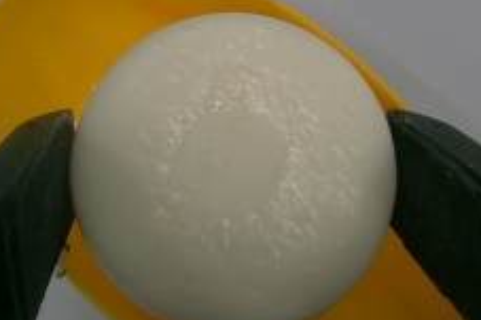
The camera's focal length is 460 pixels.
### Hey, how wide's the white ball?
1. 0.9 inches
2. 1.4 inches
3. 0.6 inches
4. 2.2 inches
4. 2.2 inches

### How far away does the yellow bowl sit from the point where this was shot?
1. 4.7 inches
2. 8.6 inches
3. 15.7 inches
1. 4.7 inches

